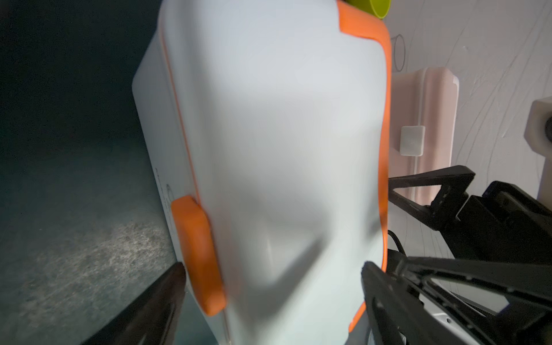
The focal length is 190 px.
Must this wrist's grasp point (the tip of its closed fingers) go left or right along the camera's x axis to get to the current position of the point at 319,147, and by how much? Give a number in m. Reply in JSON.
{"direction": "right", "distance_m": 0.022}

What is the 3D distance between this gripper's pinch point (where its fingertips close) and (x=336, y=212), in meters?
0.047

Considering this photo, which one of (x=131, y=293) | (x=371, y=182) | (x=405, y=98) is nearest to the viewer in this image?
(x=371, y=182)

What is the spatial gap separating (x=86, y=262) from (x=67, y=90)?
12.5 cm

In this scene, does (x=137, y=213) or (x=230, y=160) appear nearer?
(x=230, y=160)

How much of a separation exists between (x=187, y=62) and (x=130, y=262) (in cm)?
18.9

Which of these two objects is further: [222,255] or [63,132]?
[63,132]

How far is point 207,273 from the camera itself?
0.281ft

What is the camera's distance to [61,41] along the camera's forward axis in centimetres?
13.5

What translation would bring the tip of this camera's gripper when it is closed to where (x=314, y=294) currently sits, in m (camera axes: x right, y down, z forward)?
(0.023, 0.016, 0.013)

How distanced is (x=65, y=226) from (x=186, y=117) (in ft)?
0.520

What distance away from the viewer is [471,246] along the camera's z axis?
0.610ft

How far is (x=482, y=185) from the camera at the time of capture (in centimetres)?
44.8

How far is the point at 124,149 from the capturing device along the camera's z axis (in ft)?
0.538

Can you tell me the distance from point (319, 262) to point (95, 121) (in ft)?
0.622

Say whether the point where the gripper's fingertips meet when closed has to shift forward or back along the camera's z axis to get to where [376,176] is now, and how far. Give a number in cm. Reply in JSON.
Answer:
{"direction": "forward", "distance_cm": 4.2}

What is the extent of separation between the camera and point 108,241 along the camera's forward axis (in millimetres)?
163

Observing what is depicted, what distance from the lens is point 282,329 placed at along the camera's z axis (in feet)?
0.312

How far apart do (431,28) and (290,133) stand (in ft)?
1.936

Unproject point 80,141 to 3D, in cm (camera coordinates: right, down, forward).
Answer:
(-14.7, -1.9, 14.6)

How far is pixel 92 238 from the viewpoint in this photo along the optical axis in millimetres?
156

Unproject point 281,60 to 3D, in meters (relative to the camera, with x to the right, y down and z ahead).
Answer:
(0.003, -0.038, 0.073)

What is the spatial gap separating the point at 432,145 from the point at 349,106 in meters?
0.289

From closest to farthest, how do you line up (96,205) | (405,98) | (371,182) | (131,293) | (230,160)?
(230,160), (371,182), (96,205), (131,293), (405,98)

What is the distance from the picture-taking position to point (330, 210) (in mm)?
106

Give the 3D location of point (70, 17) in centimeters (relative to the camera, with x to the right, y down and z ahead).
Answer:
(-14.4, -10.0, 13.7)

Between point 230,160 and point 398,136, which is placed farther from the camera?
point 398,136
